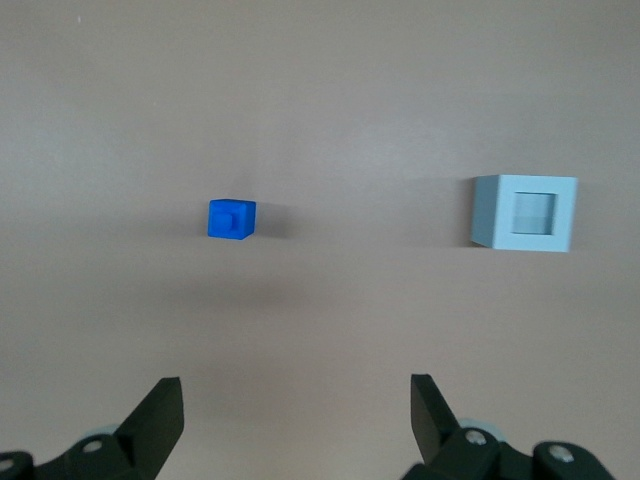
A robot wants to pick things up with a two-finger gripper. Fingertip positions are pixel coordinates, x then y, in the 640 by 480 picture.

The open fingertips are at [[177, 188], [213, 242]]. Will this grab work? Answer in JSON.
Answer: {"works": false, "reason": "slips"}

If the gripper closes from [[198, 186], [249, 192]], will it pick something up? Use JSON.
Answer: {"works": false, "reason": "misses"}

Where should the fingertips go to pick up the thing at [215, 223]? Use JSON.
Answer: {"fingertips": [[206, 216], [257, 221]]}

